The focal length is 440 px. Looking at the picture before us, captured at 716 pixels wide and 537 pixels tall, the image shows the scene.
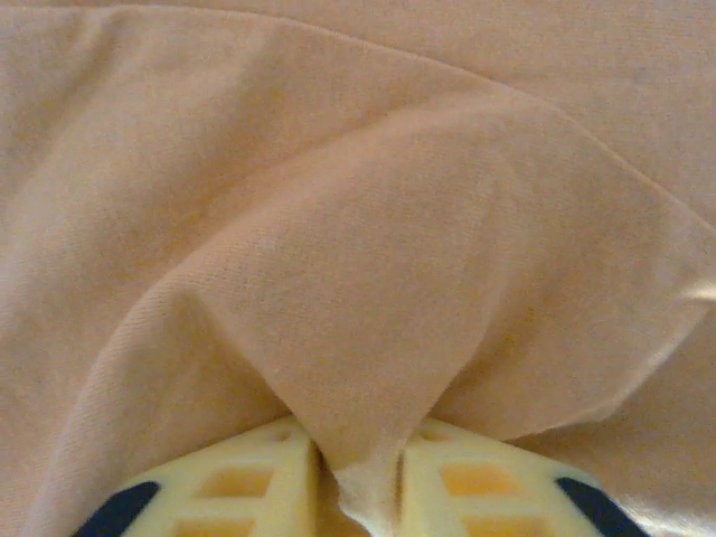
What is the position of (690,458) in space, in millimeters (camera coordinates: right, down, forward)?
(67, 37, 86)

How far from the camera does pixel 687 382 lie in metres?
0.084

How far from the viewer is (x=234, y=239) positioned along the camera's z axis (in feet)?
0.240

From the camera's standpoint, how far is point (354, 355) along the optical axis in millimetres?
74

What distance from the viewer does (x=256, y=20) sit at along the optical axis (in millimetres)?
79

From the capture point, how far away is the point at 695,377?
84mm

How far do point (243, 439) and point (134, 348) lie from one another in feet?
0.079

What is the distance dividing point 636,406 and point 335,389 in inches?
2.36

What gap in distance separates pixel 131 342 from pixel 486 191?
6.5 cm

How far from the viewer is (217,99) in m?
0.078

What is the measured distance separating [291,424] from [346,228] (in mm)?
37

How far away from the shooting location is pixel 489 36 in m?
0.079

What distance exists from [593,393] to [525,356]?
15 millimetres

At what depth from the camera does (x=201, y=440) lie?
0.079 metres

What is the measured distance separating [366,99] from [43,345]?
3.22 inches

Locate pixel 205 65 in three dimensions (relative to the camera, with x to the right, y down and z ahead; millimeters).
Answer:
(-26, -37, 79)

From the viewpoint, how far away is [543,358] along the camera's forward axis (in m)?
0.083

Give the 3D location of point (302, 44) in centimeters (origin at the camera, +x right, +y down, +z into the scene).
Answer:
(-0.9, -4.1, 7.9)
